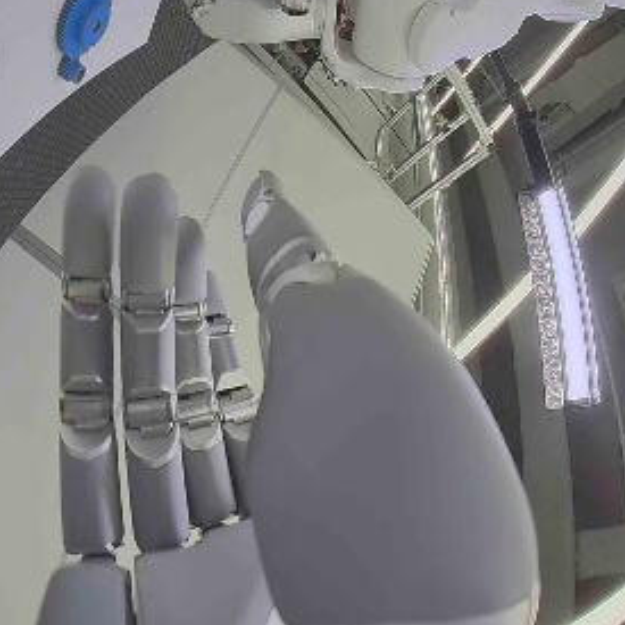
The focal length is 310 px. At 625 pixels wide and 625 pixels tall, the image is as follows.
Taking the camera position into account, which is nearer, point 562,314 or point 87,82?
point 87,82

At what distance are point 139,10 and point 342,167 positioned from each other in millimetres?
1101

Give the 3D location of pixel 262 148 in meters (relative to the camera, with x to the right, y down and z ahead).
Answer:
(-0.201, -0.544, 1.197)

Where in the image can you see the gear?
(87, 14)

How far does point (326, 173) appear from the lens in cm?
126.1

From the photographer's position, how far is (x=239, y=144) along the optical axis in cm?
118.2

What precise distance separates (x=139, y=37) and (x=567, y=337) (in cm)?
77.4

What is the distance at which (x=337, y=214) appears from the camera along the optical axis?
128.8cm

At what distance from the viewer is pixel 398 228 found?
54.03 inches

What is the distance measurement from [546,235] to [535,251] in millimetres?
40

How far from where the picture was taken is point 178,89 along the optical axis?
1.00m

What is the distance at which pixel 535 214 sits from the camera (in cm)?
53.9

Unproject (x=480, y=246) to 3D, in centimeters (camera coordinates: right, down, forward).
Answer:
(156.5, -50.0, 261.3)

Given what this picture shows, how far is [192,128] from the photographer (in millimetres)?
1071

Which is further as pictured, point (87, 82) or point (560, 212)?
point (560, 212)

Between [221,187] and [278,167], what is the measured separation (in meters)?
0.24

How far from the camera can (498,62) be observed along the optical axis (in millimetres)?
541

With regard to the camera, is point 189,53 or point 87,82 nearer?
point 87,82
